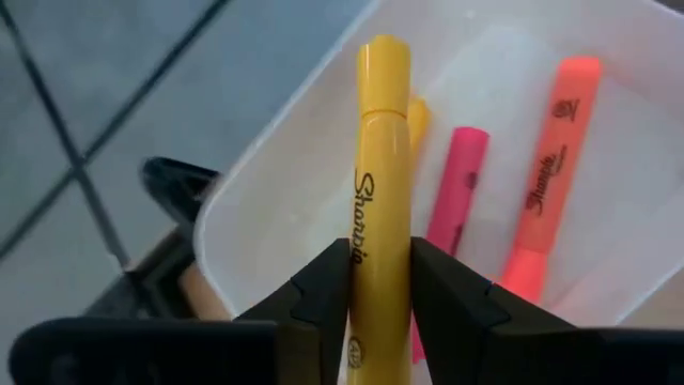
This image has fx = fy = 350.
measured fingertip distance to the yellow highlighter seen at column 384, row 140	3.7 centimetres
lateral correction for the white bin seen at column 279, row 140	left
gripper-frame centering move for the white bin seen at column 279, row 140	left: 3.7 centimetres / up: 2.9 centimetres
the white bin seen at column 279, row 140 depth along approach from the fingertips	4.1 centimetres
